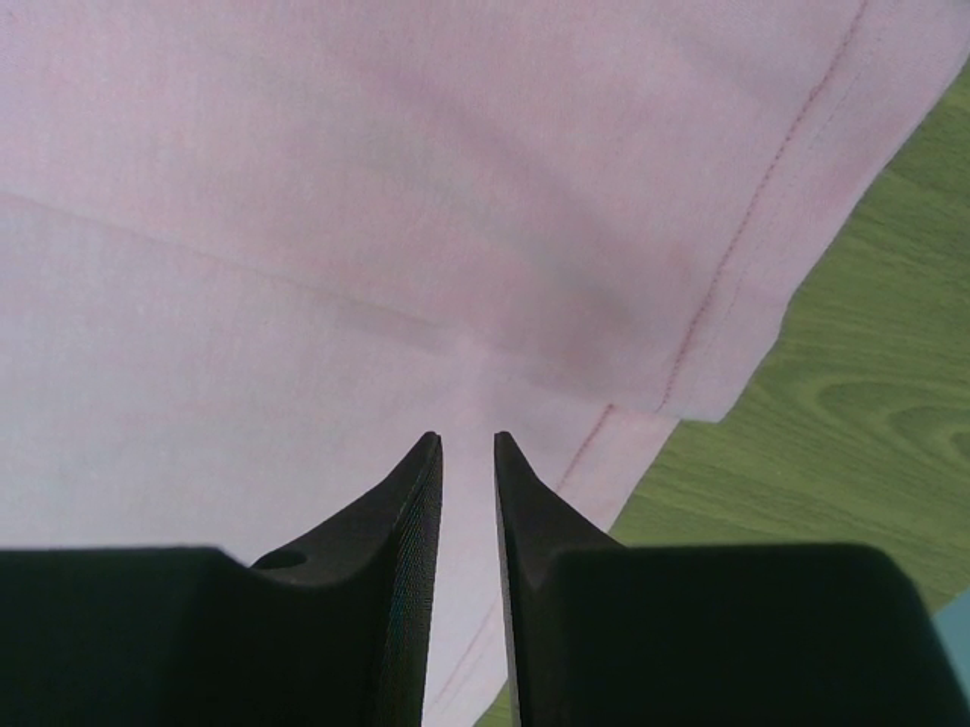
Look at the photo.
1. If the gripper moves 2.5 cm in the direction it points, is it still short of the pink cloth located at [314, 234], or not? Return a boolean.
true
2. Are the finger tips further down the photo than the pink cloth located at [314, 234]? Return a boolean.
true
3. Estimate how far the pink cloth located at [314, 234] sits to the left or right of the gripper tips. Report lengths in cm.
4.0 left
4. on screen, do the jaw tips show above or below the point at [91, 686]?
above
